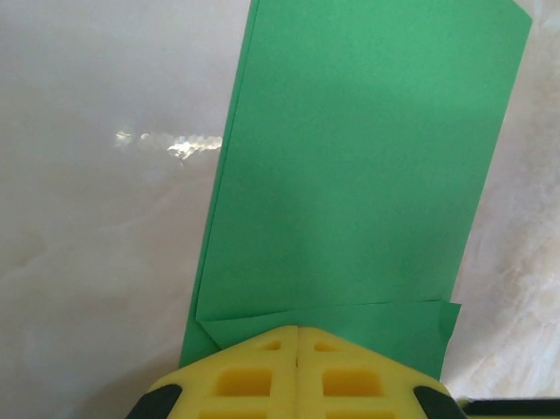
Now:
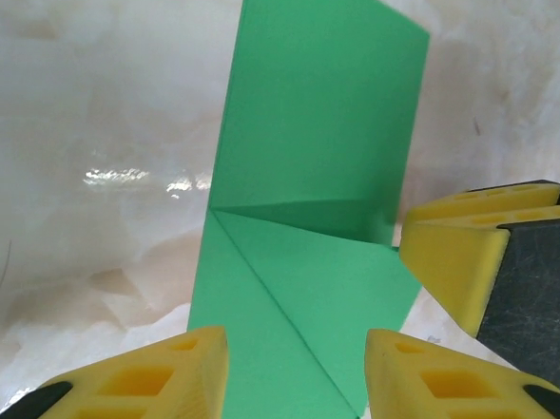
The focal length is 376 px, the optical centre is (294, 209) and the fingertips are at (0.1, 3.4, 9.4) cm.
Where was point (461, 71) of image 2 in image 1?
[557, 73]
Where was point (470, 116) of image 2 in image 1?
[557, 134]
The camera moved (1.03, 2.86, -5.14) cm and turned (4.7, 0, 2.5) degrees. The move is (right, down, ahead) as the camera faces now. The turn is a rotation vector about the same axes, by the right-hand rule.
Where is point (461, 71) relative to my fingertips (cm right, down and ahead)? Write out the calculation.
In image 1: (557, 73)
Lens distortion: small
With the camera's turn undone = (557, 73) rotated by (-4.7, 0, -2.5) degrees = (545, 96)
Parallax in x = 545 - 461 = 84 px
Pixels from centre = 545 - 294 = 251 px
Depth = (focal length * move right - pixels from centre * move ahead) / parallax = (376 * 1.03 - 251 * (-5.14)) / 84 = (387.28 - (-1290.14)) / 84 = 1677.42 / 84 = 20.0 cm
Right of the camera = (x - centre x) * depth / focal length = (461 - 294) * 20.0 / 376 = 8.9 cm
Down from the camera = (y - centre y) * depth / focal length = (71 - 209) * 20.0 / 376 = -7.3 cm
Offset = (right, down, depth) - fingertips = (8.9, -7.3, 20.0) - (0.1, 3.4, 9.4) = (8.8, -10.7, 10.6) cm
Is that point where the fingertips would close? no
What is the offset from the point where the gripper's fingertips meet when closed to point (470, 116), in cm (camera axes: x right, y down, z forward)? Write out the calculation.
In image 1: (557, 134)
Lens distortion: small
With the camera's turn undone = (557, 134) rotated by (-4.7, 0, -2.5) degrees = (551, 154)
Parallax in x = 551 - 470 = 81 px
Pixels from centre = 551 - 294 = 257 px
Depth = (focal length * move right - pixels from centre * move ahead) / parallax = (376 * 1.03 - 257 * (-5.14)) / 81 = (387.28 - (-1320.98)) / 81 = 1708.26 / 81 = 21.1 cm
Right of the camera = (x - centre x) * depth / focal length = (470 - 294) * 21.1 / 376 = 9.9 cm
Down from the camera = (y - centre y) * depth / focal length = (116 - 209) * 21.1 / 376 = -5.2 cm
Offset = (right, down, depth) - fingertips = (9.9, -5.2, 21.1) - (0.1, 3.4, 9.4) = (9.8, -8.6, 11.7) cm
Is that point where the fingertips would close? no
